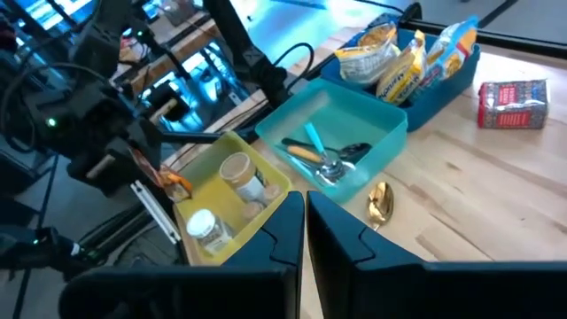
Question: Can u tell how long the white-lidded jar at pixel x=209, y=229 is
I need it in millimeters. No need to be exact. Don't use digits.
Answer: Sixty-nine millimetres.

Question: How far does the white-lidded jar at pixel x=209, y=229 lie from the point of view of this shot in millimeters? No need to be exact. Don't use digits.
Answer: Four hundred thirty-three millimetres.

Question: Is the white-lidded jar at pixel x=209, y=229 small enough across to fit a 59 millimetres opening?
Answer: Yes.

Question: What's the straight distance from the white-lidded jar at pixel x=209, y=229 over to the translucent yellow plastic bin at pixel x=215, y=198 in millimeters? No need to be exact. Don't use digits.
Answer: One hundred ninety-seven millimetres.

